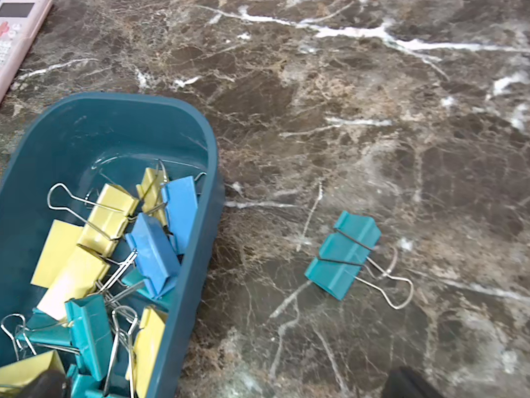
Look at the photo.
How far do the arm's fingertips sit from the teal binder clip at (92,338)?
About 16.2 centimeters from the teal binder clip at (92,338).
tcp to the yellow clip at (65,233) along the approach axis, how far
About 17.0 centimeters along the axis.
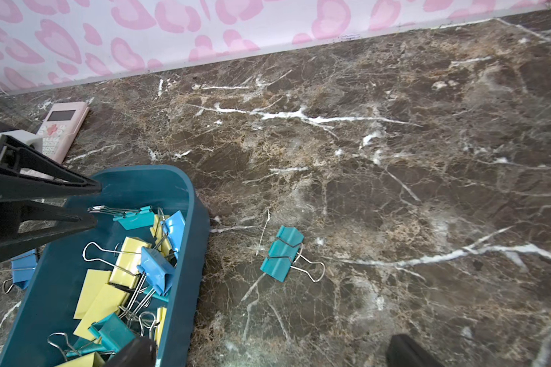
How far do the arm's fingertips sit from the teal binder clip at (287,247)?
About 15.4 centimeters from the teal binder clip at (287,247).
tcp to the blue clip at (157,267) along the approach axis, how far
About 13.6 centimeters along the axis.
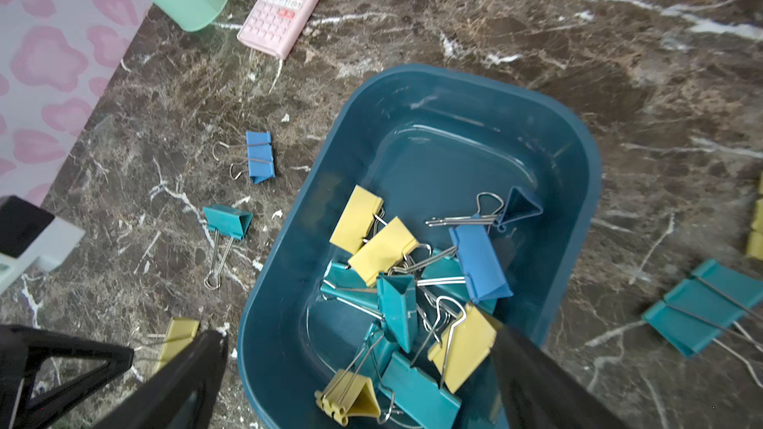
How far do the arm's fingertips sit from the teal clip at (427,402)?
About 13.7 centimeters from the teal clip at (427,402).
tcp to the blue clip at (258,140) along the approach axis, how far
About 23.1 centimeters along the axis.
